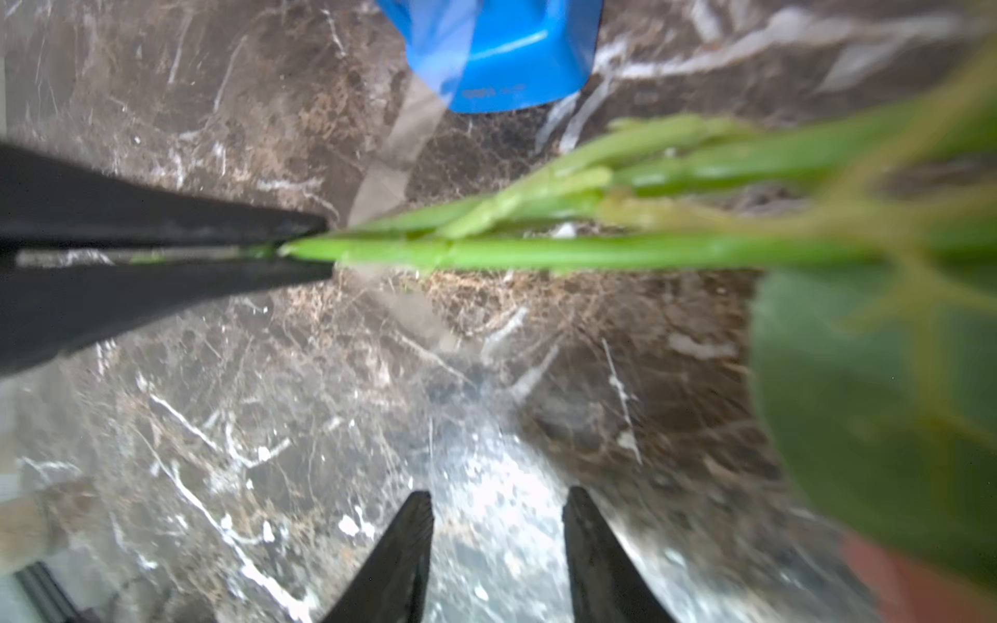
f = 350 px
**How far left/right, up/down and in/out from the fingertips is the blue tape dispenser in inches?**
0.0 in to the right, 4.0 in up, 1.8 in forward

